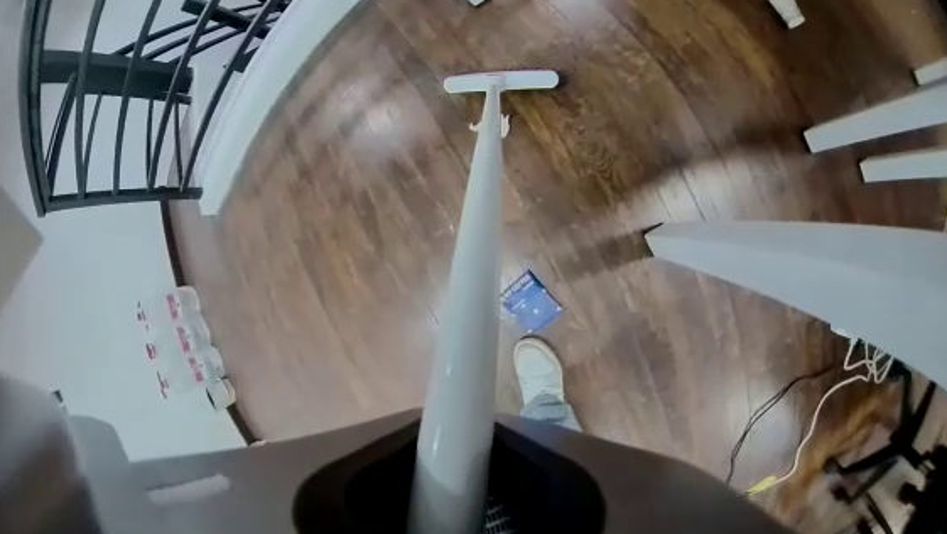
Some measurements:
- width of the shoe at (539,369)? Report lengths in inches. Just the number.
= 4.3
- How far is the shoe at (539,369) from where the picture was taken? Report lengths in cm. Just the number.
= 57.6
